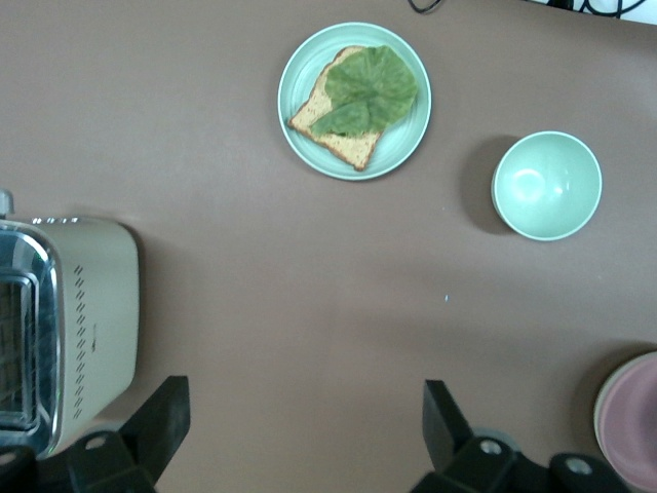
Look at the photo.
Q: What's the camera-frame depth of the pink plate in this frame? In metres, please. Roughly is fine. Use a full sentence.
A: The pink plate is at a depth of 0.54 m.
